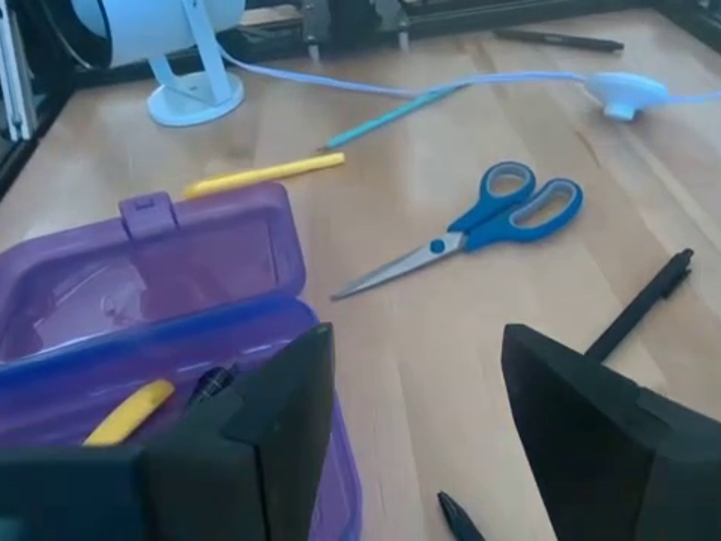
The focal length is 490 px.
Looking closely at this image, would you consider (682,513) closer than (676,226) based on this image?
Yes

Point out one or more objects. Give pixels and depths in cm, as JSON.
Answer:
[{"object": "scissors", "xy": [478, 226], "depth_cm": 33.9}]

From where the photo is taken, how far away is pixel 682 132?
0.403 metres

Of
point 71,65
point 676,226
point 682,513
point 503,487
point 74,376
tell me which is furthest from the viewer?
point 71,65

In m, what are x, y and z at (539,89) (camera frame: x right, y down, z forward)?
(0.177, -0.178, 0.476)

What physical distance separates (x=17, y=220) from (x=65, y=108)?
0.199 m

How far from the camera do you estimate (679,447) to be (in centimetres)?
5.8

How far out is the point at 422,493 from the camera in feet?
0.753

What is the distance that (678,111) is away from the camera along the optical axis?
0.424 m

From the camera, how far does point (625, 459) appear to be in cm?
6.3

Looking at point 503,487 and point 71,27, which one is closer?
point 503,487

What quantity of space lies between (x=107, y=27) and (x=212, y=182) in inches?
5.74

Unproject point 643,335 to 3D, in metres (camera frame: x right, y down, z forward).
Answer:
(0.162, 0.037, 0.274)

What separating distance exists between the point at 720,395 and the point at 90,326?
37.0 cm

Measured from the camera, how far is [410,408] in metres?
0.260

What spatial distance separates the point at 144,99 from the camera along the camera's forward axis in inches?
21.68

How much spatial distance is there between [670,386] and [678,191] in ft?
0.569

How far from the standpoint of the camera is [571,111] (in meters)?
0.442
